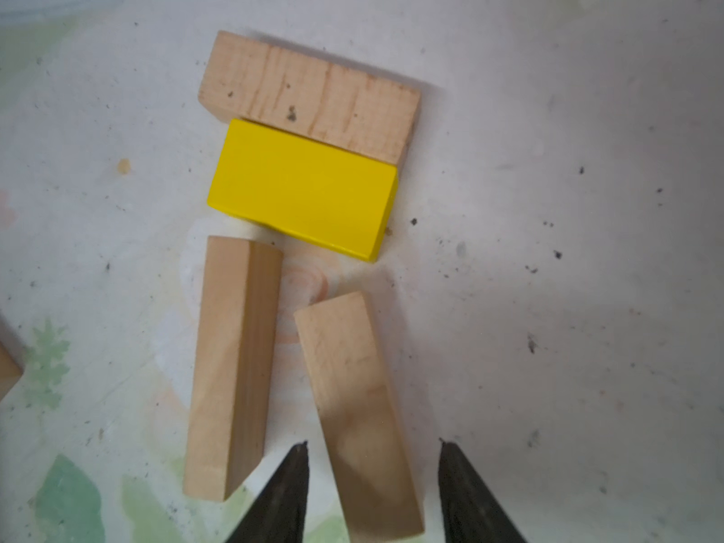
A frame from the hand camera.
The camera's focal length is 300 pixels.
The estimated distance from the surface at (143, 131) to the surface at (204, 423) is 11 cm.
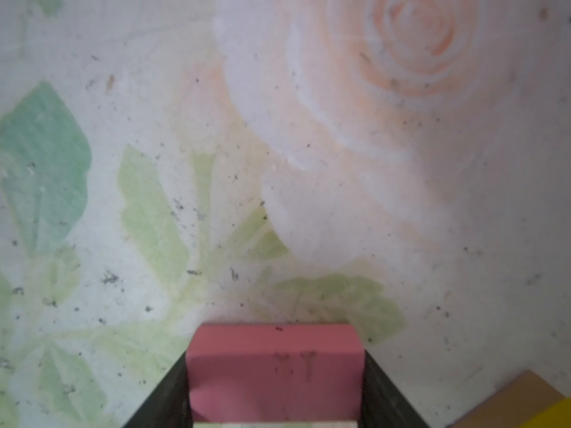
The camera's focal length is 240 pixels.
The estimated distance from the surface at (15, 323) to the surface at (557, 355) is 22 cm.
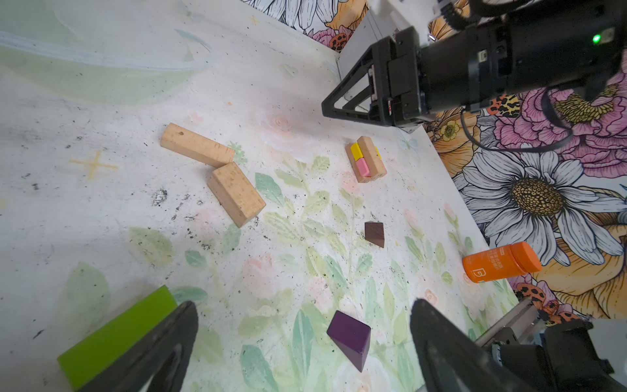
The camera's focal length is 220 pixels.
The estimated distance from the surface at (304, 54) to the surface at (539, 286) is 80 cm.
